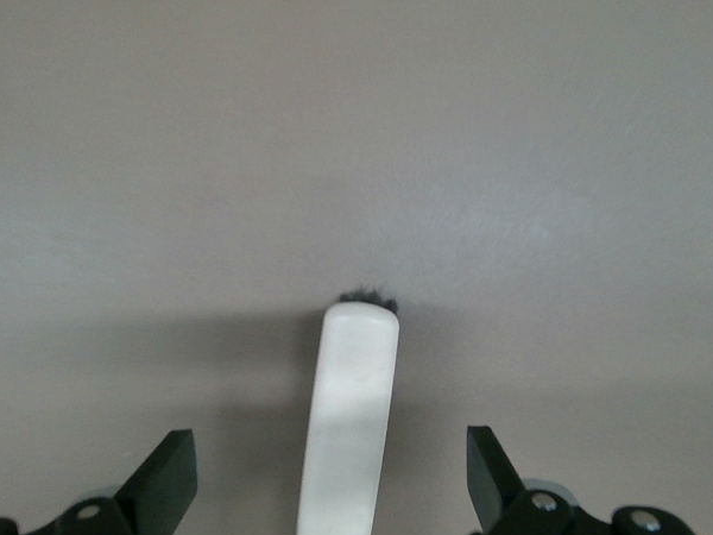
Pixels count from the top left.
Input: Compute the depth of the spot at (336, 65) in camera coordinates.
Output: It's about 10.6 inches away.
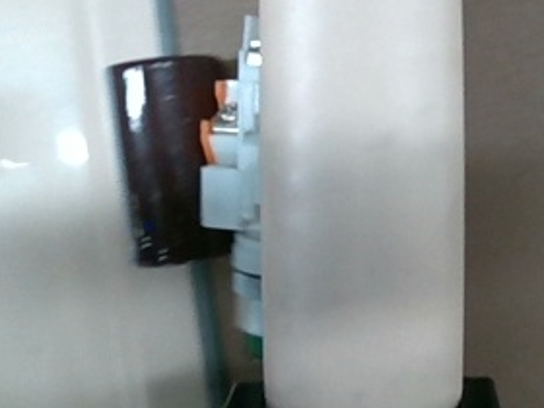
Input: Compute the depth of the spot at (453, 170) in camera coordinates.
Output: It's about 5.5 inches away.
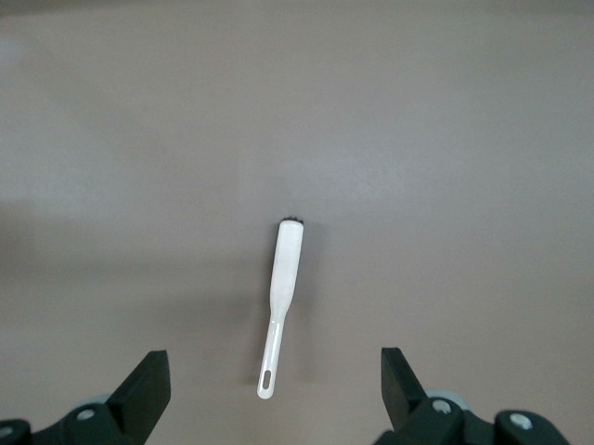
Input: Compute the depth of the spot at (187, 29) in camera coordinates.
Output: It's about 23.6 inches away.
